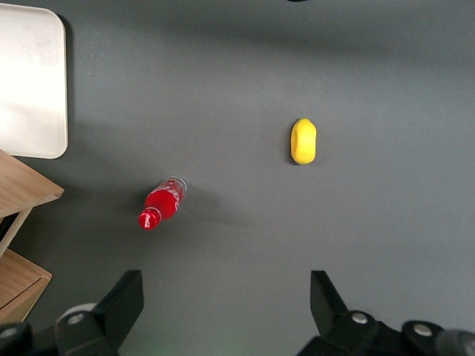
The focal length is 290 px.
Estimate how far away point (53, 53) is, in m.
0.525
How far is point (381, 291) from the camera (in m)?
0.650
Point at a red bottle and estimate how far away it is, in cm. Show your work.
Position in the image: (164, 199)
Opposite edges: (151, 192), (173, 214)
Size in pixels = √((173 - 151)² + (214 - 192)²) = 31 px
True size ≈ 5.0 cm
Depth = focal length · true size / size in pixels = 290 · 5.0 / 31 = 46.8 cm
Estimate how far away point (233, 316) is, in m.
0.650
